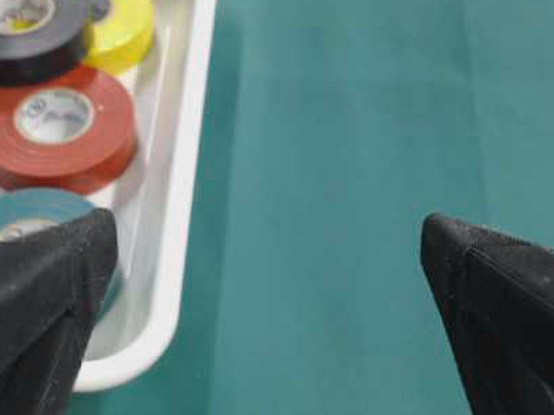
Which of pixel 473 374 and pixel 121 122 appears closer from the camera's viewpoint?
pixel 473 374

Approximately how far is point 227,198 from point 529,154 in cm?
15.1

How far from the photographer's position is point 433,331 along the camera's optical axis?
0.369m

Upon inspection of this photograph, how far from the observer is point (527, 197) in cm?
41.8

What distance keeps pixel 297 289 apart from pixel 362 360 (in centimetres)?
4.2

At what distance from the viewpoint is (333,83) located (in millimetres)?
460

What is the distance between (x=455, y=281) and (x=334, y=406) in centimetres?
20.4

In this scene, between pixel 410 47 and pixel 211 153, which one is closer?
pixel 211 153

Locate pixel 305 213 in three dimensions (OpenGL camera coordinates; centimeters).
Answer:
(1.3, -0.3, -40.5)

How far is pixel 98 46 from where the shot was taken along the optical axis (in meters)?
0.436

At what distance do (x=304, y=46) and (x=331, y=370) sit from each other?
0.196 meters

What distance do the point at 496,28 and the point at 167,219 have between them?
0.803 ft

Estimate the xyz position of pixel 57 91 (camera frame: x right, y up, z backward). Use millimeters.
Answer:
(-106, 56, -416)

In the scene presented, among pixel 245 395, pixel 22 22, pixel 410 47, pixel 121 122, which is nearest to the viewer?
pixel 245 395

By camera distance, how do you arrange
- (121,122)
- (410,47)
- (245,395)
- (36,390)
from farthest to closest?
(410,47) → (121,122) → (245,395) → (36,390)

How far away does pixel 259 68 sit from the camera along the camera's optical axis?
46.4 centimetres

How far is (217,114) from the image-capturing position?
0.441 m

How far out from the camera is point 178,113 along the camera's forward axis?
39.1 centimetres

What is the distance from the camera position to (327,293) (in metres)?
0.378

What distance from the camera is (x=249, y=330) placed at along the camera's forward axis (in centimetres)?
36.5

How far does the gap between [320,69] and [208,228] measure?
0.399ft

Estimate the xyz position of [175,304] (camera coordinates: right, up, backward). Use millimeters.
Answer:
(-38, -36, -325)

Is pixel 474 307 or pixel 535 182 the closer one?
pixel 474 307
